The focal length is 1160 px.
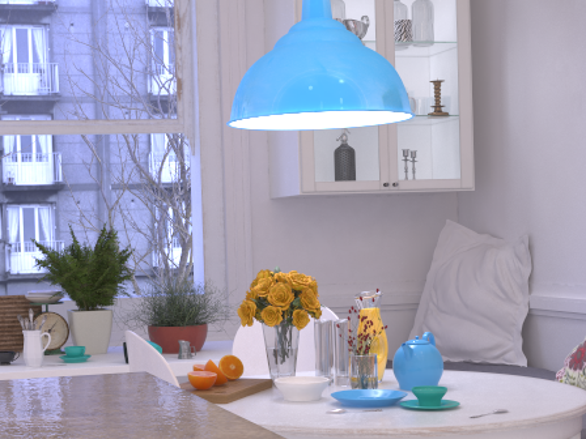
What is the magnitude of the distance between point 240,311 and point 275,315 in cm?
12

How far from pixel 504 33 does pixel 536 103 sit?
42cm

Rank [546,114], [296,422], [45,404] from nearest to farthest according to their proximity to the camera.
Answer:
[45,404] → [296,422] → [546,114]

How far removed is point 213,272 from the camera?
530 cm

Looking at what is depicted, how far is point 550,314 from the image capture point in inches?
195

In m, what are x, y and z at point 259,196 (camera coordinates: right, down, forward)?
(-0.15, -0.10, 5.34)

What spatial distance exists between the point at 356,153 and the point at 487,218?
754 millimetres

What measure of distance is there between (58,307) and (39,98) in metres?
0.95

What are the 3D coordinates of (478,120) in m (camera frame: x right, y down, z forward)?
(0.84, -0.45, 5.49)

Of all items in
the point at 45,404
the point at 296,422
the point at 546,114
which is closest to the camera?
the point at 45,404

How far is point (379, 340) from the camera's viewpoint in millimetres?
3414

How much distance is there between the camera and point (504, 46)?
5263 mm

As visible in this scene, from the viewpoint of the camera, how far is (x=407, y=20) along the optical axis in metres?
5.18

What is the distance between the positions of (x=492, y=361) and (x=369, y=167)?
982mm

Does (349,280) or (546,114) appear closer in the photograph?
(546,114)

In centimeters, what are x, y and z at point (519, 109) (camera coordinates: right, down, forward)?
(96, -47, 515)

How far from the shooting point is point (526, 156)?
201 inches

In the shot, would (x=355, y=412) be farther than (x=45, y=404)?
Yes

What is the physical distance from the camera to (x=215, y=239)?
530 cm

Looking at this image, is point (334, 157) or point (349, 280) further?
point (349, 280)

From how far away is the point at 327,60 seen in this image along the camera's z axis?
335 centimetres

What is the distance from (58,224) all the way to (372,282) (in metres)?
3.50

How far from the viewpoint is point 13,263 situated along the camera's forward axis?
8212mm
